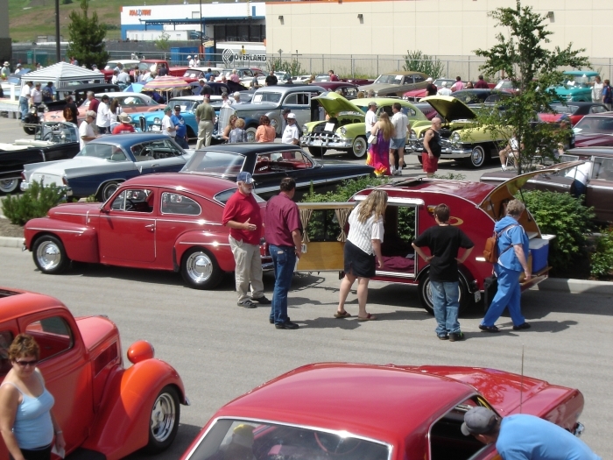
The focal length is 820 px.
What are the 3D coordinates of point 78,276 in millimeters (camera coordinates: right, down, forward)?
(-3556, 724, 12750)

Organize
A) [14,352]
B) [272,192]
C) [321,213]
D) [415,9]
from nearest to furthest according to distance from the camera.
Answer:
[14,352]
[321,213]
[272,192]
[415,9]

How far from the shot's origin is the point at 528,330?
979 centimetres

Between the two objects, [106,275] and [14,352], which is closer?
[14,352]

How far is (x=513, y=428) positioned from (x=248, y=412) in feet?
4.48

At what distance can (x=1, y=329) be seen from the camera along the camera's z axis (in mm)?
5273

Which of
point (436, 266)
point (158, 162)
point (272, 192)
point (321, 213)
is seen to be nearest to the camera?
point (436, 266)

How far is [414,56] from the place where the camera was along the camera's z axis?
2144 inches

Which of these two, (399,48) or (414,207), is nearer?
(414,207)

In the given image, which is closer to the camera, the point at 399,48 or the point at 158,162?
the point at 158,162

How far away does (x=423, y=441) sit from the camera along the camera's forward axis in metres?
3.91

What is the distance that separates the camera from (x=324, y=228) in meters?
11.4

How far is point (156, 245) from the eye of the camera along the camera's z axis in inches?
468

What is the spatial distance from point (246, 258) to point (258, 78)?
3836 centimetres

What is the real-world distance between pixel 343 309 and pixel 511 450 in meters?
6.23

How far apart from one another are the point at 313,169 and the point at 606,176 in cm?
546

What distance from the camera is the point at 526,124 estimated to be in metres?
13.1

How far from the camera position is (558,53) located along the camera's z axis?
13250mm

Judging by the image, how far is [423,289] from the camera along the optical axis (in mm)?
10383

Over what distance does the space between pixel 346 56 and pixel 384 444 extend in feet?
194

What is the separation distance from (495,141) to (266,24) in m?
53.4

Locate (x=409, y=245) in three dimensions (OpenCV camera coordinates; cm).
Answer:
(144, 22, 1141)

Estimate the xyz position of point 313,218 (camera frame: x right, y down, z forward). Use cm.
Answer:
(9, -16, 1162)
